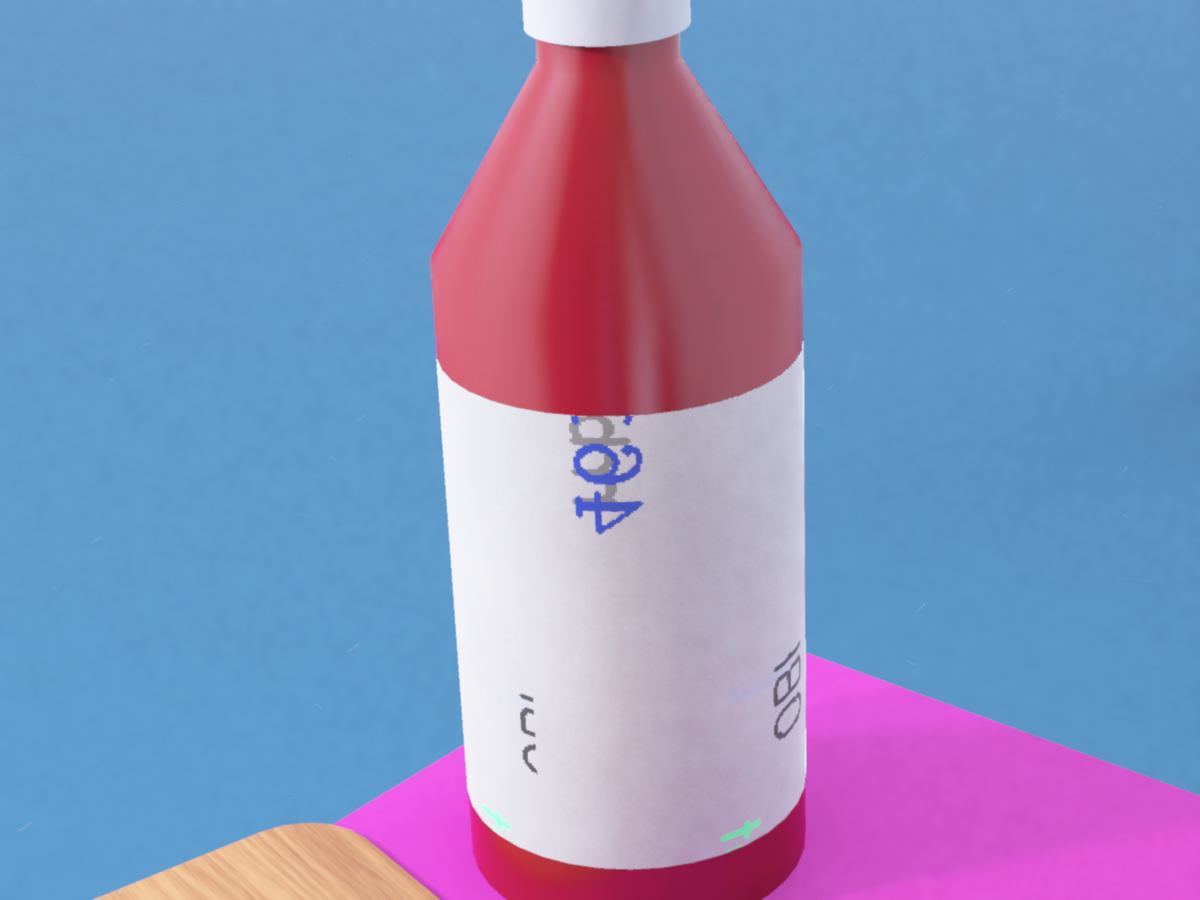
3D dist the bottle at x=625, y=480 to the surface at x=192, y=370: 2.21 m
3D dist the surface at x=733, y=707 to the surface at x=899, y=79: 3.11 m
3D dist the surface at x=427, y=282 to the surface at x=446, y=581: 0.75 m
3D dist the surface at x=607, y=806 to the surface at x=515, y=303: 0.10 m
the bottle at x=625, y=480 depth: 0.44 m
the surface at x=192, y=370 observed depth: 2.61 m
